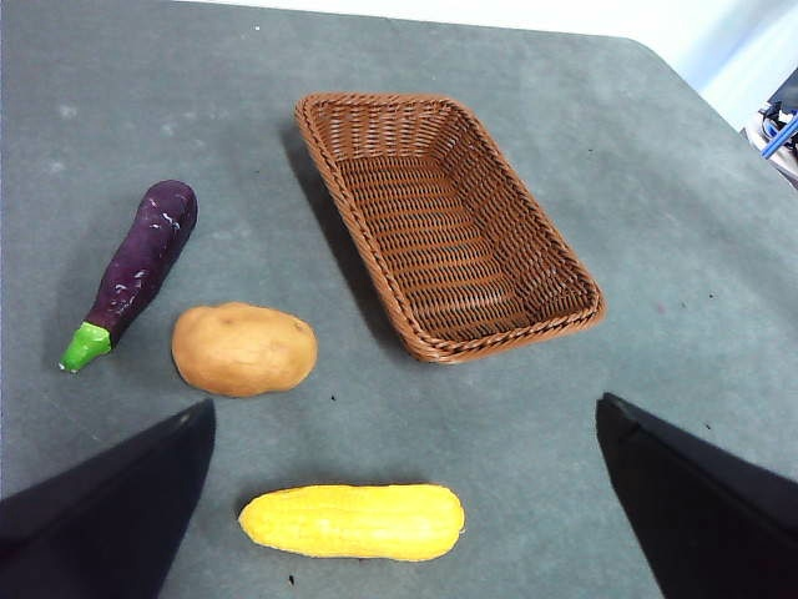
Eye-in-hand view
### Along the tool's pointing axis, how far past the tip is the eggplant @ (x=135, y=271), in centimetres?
25.2cm or so.

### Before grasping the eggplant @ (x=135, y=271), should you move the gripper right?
no

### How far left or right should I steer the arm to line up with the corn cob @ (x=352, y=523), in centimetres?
Should be 3.2cm left.

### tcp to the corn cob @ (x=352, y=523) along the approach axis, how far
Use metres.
About 0.145m, forward only.

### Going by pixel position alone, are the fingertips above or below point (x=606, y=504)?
The fingertips appear above point (x=606, y=504) in the image.

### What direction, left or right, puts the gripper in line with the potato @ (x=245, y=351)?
Left, judging by the image.

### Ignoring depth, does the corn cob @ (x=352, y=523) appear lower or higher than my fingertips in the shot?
The corn cob @ (x=352, y=523) is lower in the shot.

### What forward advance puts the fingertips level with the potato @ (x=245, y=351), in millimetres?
206mm more.

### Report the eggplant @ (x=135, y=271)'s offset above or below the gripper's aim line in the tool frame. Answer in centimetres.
Move the gripper 4.4cm down.

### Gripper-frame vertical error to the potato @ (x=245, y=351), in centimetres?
Move 8.2cm down.

